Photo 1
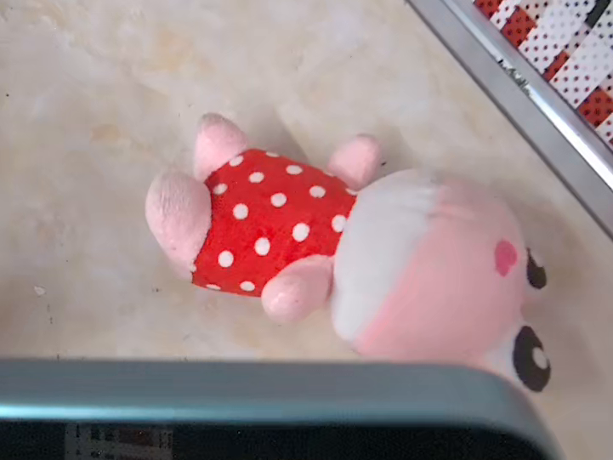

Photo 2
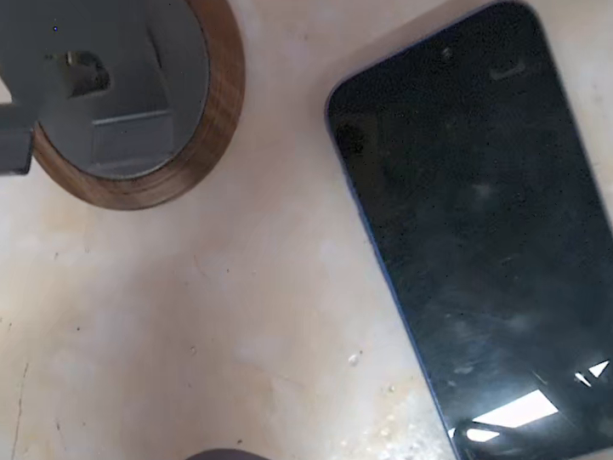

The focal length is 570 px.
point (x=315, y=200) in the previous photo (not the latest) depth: 29.1cm
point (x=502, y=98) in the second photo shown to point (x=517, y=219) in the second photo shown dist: 3.8cm
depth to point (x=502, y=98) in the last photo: 20.3cm
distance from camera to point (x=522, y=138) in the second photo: 20.4cm
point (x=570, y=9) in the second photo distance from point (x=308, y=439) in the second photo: 16.8cm
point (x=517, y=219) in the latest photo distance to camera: 20.8cm
